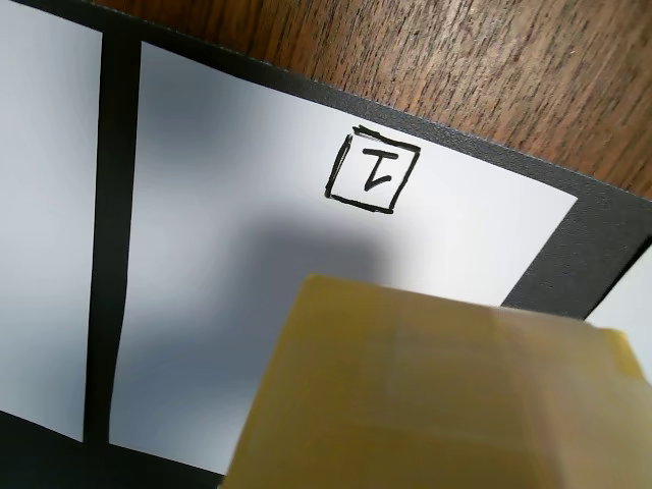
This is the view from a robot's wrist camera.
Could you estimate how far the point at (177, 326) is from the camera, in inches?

Close to 6.3 inches.

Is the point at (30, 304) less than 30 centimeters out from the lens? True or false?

True.

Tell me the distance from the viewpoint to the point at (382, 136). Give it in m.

0.116 meters.

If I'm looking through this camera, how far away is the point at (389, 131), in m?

0.115 meters from the camera.

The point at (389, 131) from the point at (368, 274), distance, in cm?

5.6 centimeters

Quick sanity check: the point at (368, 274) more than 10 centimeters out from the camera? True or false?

True.

